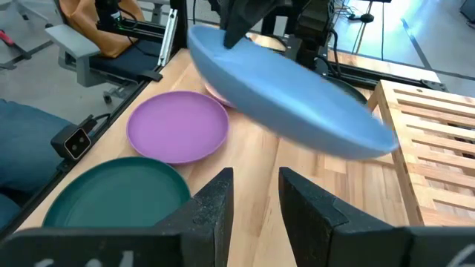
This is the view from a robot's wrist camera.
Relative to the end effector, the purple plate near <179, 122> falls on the left.
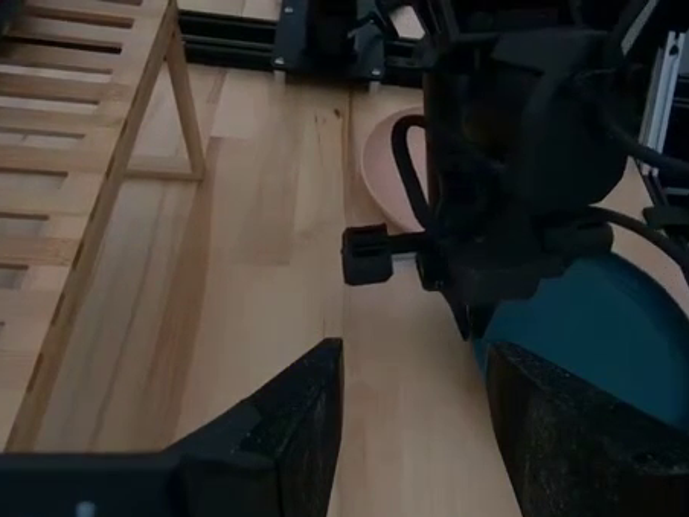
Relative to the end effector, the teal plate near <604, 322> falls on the right.
